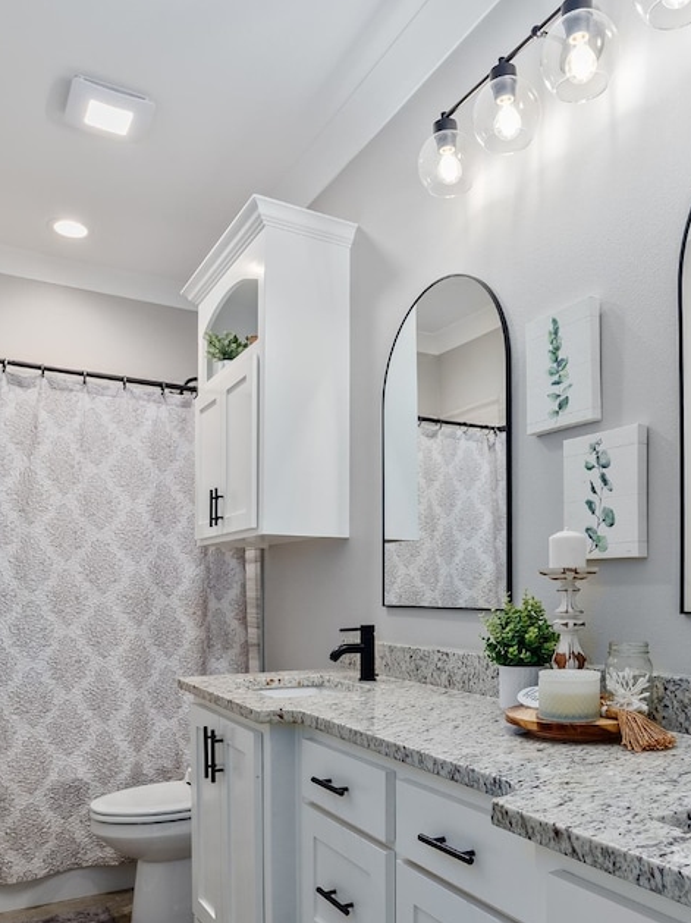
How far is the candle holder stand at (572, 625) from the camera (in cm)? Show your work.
Endpoints: (568, 568), (568, 669)
Physical size ~ 18.7 cm
Size in pixels = 669 - 568 = 101 px
Focal length ~ 780 px
Depth = focal length * physical size / size in pixels = 780 * 18.7 / 101 = 144.4 cm
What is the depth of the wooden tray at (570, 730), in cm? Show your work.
Endpoints: (505, 720), (620, 733)
Physical size ~ 18.8 cm
Size in pixels = sqrt((620 - 505)**2 + (733 - 720)**2) = 116 px
Depth = focal length * physical size / size in pixels = 780 * 18.8 / 116 = 126.4 cm
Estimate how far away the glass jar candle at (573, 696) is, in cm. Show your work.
Endpoints: (537, 696), (601, 696)
Physical size ~ 10.3 cm
Size in pixels = 601 - 537 = 64 px
Depth = focal length * physical size / size in pixels = 780 * 10.3 / 64 = 125.5 cm
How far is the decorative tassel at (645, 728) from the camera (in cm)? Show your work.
Endpoints: (606, 708), (674, 747)
Physical size ~ 12.2 cm
Size in pixels = sqrt((674 - 606)**2 + (747 - 708)**2) = 78 px
Depth = focal length * physical size / size in pixels = 780 * 12.2 / 78 = 122.0 cm
